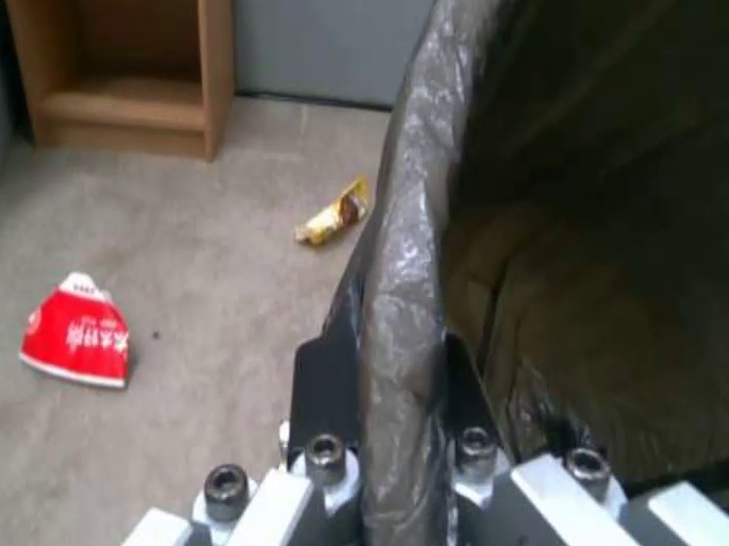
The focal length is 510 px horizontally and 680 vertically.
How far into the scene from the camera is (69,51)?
3.971ft

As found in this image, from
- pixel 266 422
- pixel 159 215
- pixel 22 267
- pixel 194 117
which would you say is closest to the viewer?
pixel 266 422

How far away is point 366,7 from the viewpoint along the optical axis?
1.309 metres

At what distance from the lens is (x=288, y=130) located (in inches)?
50.53

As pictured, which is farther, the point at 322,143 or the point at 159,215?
the point at 322,143

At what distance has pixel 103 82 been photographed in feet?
3.979

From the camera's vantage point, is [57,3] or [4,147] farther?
[57,3]

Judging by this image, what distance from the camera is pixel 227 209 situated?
40.12 inches

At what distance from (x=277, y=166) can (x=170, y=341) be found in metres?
0.489

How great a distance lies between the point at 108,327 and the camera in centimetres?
69.1

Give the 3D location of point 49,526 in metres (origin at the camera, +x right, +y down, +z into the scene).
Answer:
(-0.355, 0.214, 0.535)

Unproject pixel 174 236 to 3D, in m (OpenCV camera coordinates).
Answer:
(-0.357, -0.052, 0.938)

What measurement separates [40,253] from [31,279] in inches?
2.29

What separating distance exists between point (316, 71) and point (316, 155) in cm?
25.8

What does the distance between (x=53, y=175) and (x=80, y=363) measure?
0.481 m

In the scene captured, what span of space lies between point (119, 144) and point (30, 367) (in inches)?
21.34

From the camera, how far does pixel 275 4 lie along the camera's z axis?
1307 millimetres

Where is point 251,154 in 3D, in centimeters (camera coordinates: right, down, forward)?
(-26.4, -20.5, 118.5)

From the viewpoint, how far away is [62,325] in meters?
0.686

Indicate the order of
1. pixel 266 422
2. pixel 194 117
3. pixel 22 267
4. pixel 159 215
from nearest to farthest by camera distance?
1. pixel 266 422
2. pixel 22 267
3. pixel 159 215
4. pixel 194 117

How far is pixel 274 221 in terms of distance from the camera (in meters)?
1.012

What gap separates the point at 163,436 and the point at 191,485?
7.5 centimetres

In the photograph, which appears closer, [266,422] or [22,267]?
[266,422]
